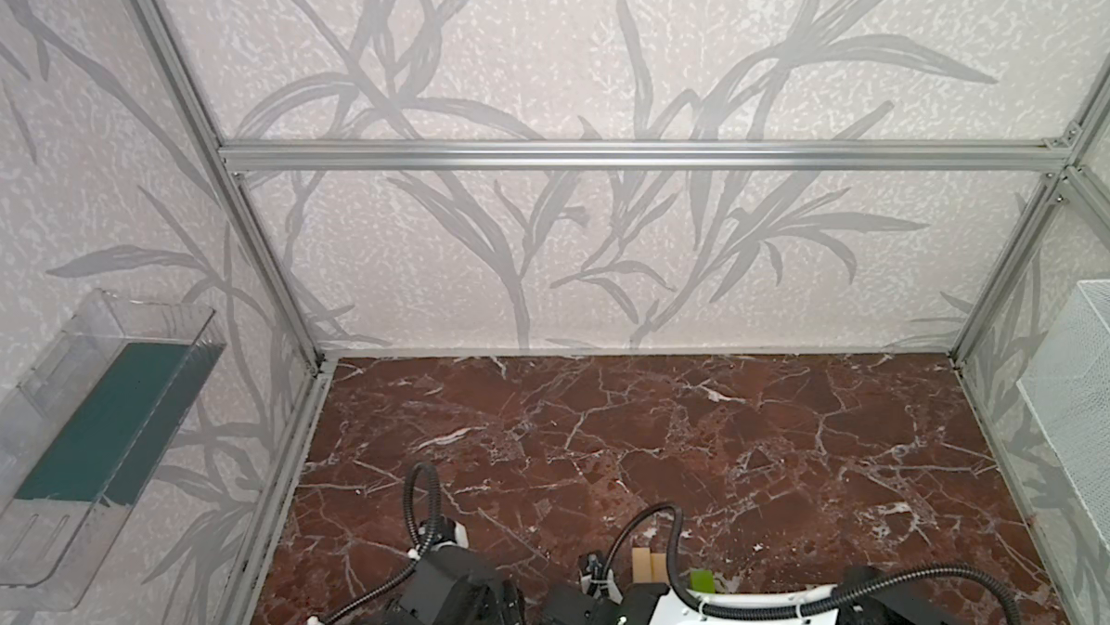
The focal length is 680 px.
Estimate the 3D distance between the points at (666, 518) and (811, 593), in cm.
50.0
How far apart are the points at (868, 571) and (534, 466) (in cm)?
65.6
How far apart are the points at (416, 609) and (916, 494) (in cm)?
80.0
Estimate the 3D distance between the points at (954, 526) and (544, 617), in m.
0.665
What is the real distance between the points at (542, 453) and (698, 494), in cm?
25.8
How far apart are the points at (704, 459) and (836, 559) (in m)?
0.249
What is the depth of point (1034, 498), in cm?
109.7
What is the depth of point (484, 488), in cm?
106.0
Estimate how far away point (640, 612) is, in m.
0.633
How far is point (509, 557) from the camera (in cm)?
98.5
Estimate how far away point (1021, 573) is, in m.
0.972
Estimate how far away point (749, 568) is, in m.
0.971
